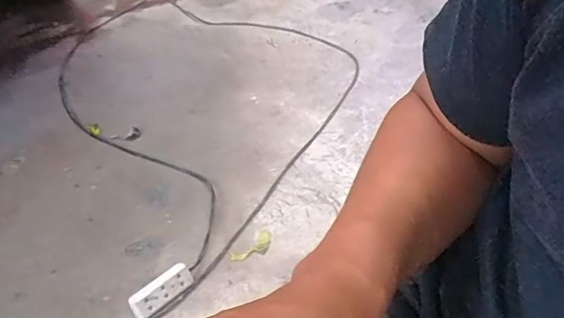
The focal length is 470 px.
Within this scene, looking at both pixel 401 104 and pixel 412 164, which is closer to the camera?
pixel 412 164

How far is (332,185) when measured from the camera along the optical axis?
3.528ft

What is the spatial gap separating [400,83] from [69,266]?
1021mm

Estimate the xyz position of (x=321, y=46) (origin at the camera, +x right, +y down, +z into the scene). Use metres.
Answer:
(0.142, -0.405, 1.707)

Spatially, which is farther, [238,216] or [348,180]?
[348,180]

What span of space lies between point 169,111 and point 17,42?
0.691 meters

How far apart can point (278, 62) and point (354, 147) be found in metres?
0.485

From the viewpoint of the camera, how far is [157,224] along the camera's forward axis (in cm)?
98.2

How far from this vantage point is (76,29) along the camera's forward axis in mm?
1678

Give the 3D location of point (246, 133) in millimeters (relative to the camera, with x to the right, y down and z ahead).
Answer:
(-93, -67, 1234)

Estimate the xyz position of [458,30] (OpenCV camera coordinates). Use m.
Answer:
(0.106, -0.078, 0.287)

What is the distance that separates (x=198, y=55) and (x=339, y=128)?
583 mm

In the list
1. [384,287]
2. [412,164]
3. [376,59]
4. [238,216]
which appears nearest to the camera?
[384,287]

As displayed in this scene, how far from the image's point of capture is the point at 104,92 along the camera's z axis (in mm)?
1290

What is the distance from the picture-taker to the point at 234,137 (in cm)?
122.0

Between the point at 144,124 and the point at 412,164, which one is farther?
the point at 144,124

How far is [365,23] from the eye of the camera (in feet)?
6.098

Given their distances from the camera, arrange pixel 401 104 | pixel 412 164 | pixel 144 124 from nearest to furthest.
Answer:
1. pixel 412 164
2. pixel 401 104
3. pixel 144 124

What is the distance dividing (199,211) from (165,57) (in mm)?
693

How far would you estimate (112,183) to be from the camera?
1.069 metres

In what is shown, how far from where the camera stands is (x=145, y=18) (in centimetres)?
182.0

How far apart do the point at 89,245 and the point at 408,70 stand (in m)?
1.039

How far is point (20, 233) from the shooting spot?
0.944 meters
